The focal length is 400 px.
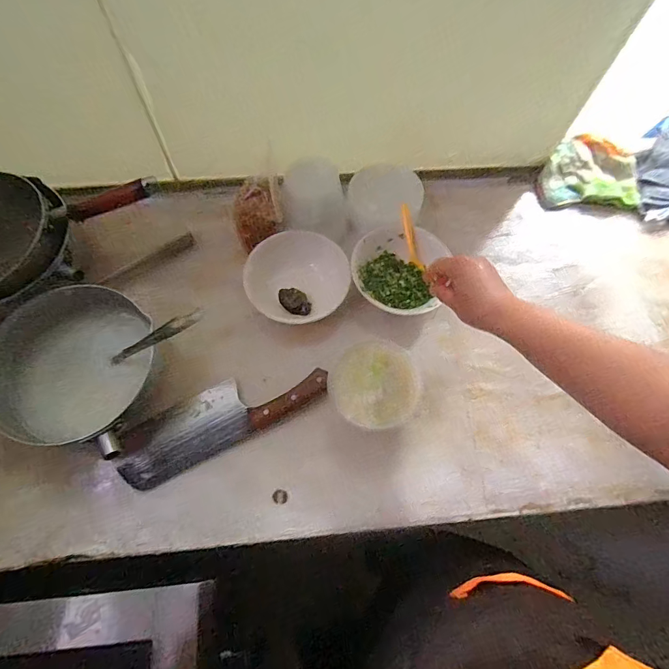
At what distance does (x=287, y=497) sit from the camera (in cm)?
49.1

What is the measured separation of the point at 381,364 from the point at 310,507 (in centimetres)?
19.5

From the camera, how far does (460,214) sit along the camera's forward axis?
65.2 cm

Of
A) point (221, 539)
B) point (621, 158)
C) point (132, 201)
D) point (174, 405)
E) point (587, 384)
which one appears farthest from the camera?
point (621, 158)

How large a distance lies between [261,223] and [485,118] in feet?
1.324

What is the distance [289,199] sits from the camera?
1.895 feet

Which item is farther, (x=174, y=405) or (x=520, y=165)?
(x=520, y=165)

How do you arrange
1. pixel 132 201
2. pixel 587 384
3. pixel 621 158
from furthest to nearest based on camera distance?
pixel 621 158 > pixel 132 201 > pixel 587 384

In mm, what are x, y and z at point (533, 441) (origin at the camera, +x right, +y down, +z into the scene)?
(260, 140, 524)

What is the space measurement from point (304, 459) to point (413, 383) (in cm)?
16.6

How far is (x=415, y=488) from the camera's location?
49.9 cm

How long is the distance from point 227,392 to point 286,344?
103mm

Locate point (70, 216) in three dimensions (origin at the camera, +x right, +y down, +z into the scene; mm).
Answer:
(-356, -159, 539)

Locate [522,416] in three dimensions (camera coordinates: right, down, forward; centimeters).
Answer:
(25.1, 11.0, 53.4)

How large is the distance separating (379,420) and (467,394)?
15.2 cm

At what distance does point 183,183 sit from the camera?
25.21 inches

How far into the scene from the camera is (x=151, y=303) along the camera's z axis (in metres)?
0.579

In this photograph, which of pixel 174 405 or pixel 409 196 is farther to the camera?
pixel 409 196

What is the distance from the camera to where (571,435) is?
1.728ft

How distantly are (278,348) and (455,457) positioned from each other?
0.906ft

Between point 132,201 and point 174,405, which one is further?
point 132,201

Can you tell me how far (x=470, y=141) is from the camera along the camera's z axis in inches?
26.72

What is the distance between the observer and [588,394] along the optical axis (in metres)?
0.360
